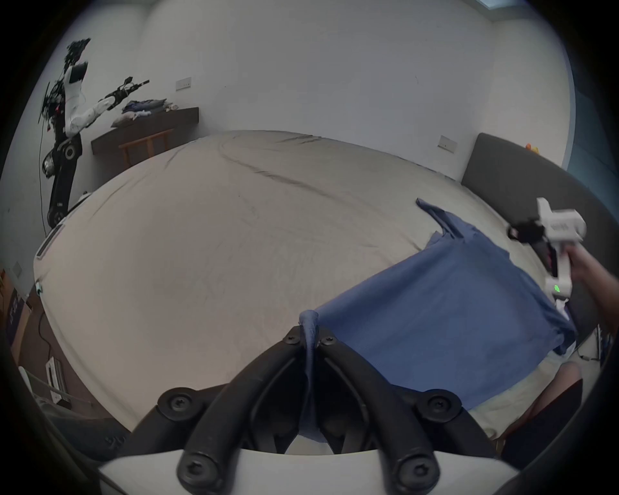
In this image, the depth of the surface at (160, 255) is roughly 21 cm.
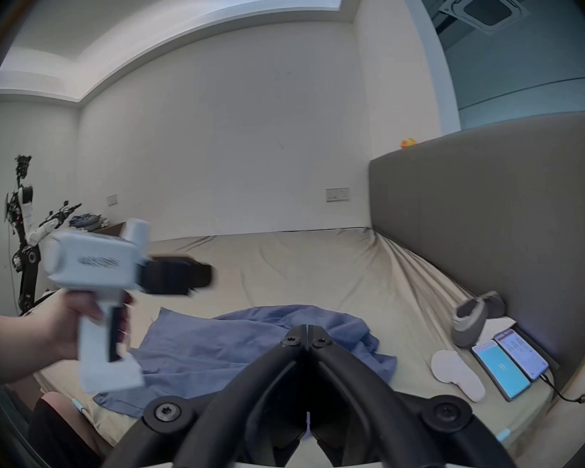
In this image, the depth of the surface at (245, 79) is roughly 128 cm.
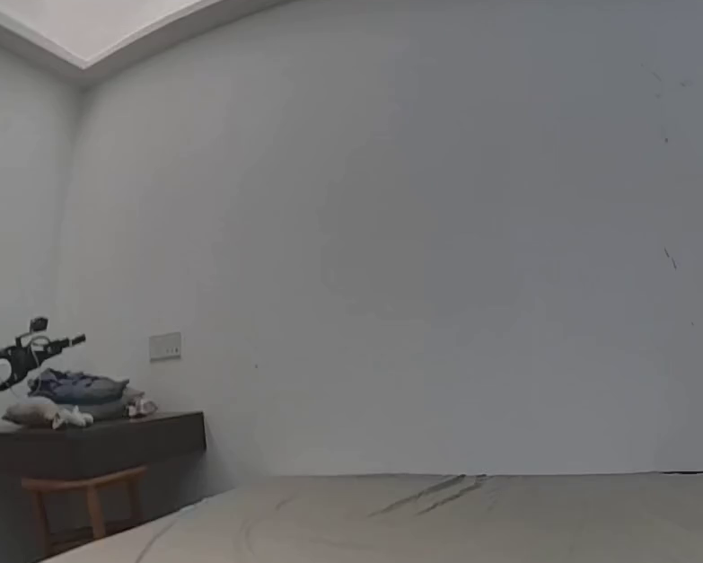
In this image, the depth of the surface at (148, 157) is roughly 215 cm.
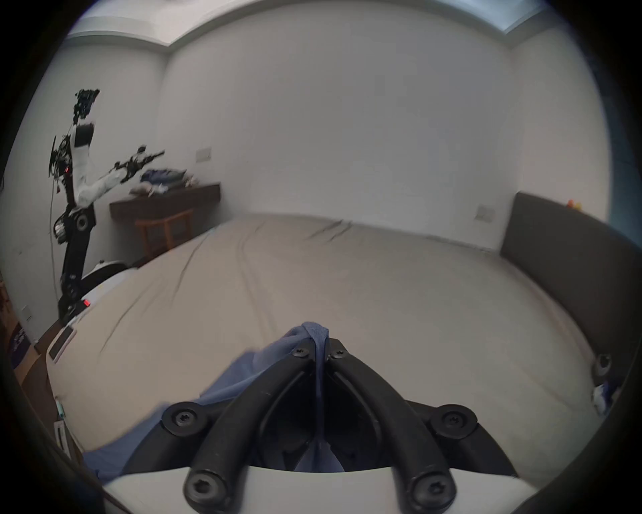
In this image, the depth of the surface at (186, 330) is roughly 35 cm.
